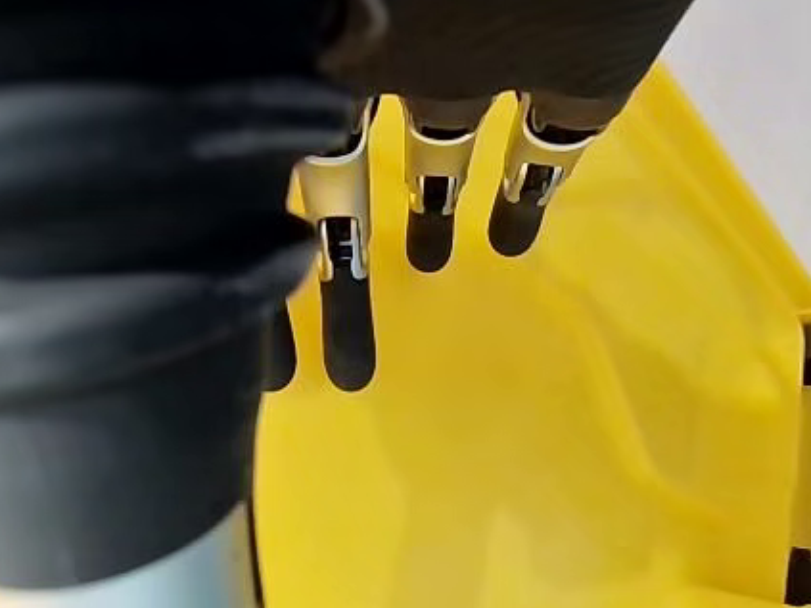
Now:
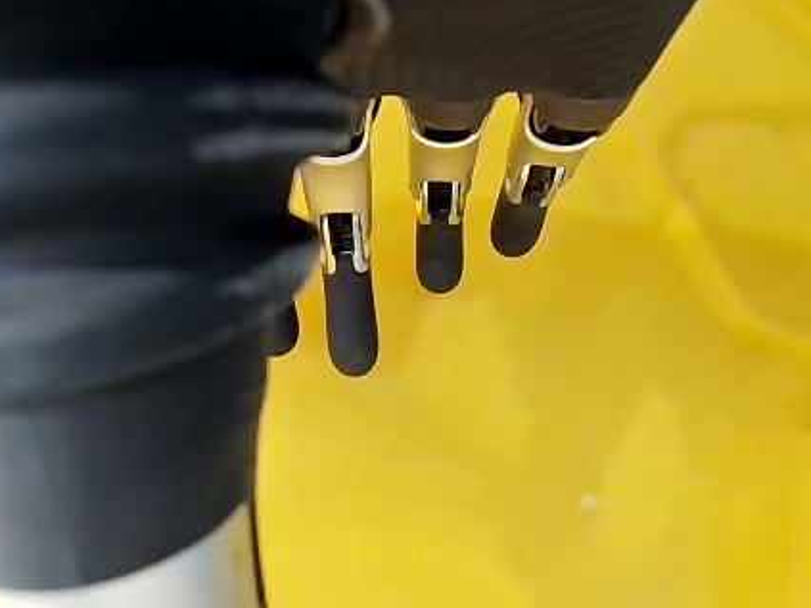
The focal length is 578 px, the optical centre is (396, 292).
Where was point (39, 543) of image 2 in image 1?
on the gripper
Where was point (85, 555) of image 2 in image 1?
on the gripper
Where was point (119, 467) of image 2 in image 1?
on the gripper
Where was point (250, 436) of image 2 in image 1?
on the gripper
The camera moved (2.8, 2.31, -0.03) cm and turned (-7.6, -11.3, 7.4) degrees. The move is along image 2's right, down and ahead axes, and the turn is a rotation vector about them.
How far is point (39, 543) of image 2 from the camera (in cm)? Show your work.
Same point in image 1: it moves with the camera, so can't triangulate
Depth ~ 5.0 cm
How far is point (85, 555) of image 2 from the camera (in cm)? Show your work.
Same point in image 1: it moves with the camera, so can't triangulate
Depth ~ 5.2 cm
